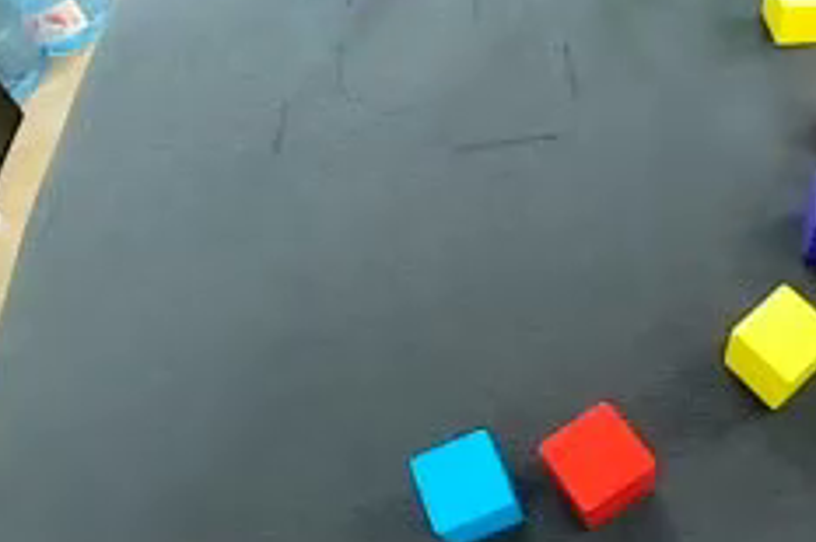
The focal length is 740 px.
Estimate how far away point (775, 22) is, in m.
0.365
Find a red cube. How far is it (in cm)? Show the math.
Location: (600, 463)
Opposite edges: (571, 420), (627, 505)
Size in pixels = √((627 - 571)² + (505 - 420)²) = 102 px
Physical size ≈ 3.6 cm
Depth = focal length · physical size / size in pixels = 740 · 3.6 / 102 = 26.1 cm
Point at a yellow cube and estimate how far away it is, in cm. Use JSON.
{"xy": [779, 344], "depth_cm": 26.1}
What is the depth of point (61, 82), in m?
1.730
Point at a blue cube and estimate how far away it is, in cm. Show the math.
Location: (460, 480)
Opposite edges: (447, 441), (483, 536)
Size in pixels = √((483 - 447)² + (536 - 441)²) = 102 px
Physical size ≈ 3.6 cm
Depth = focal length · physical size / size in pixels = 740 · 3.6 / 102 = 26.1 cm
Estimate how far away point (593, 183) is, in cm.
34.3
